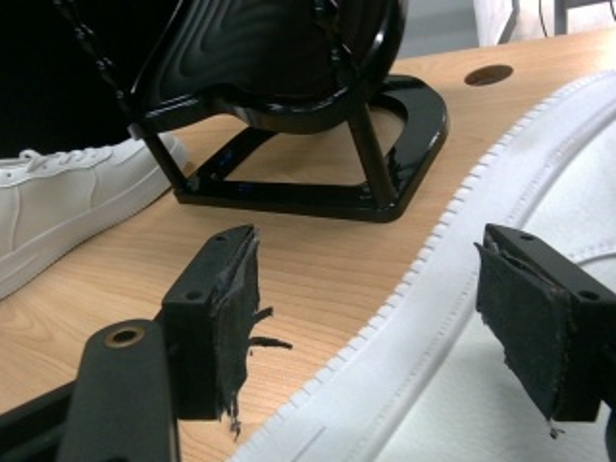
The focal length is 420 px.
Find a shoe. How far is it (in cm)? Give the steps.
Location: (52, 197)
Edges: (6, 160), (64, 251)
Span in the image = √((64 − 6)² + (251 − 160)²) = 108 px
True span ≈ 10.6 cm
Depth = focal length × true span / span in the image = 420 × 10.6 / 108 = 41.2 cm
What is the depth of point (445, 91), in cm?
44.7
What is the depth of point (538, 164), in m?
0.14
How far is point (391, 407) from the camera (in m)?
0.12
